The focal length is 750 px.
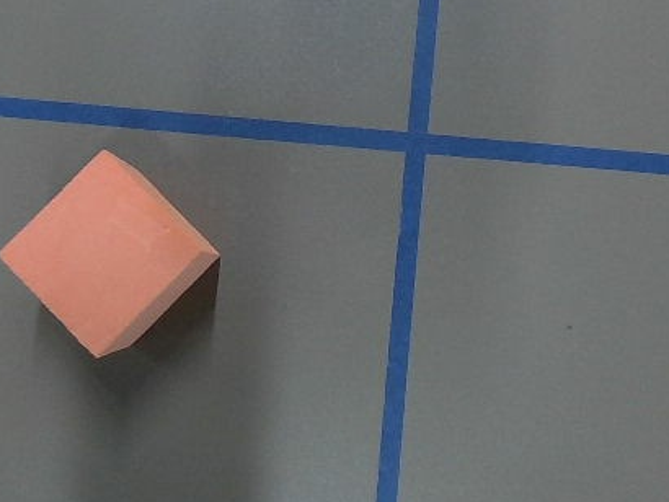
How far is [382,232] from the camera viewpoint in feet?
1.210

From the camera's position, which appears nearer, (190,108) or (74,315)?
(74,315)

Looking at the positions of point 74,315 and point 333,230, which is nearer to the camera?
point 74,315

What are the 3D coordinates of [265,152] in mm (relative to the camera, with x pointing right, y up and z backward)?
(-34, 49, -368)

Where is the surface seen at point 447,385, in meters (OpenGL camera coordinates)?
(0.054, -0.065, -0.369)

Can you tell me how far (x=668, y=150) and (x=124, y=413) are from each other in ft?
0.965

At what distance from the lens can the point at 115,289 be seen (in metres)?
0.297

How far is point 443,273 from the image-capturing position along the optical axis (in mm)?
369

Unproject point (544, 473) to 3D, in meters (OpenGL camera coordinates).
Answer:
(0.100, -0.106, -0.369)

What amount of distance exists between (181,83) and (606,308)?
235 millimetres

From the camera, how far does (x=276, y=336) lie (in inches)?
14.47

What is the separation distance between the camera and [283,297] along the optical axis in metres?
0.368

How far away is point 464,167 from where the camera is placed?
0.370 meters

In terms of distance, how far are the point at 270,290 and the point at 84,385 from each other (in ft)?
0.331

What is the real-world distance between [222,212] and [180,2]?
108 millimetres

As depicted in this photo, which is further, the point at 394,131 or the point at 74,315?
the point at 394,131

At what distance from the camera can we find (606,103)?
37.2cm

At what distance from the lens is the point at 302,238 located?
36.8 cm

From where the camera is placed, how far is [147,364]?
0.366 metres

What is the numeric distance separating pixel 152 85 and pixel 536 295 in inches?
8.46

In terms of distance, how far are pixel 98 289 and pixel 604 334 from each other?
23.7cm
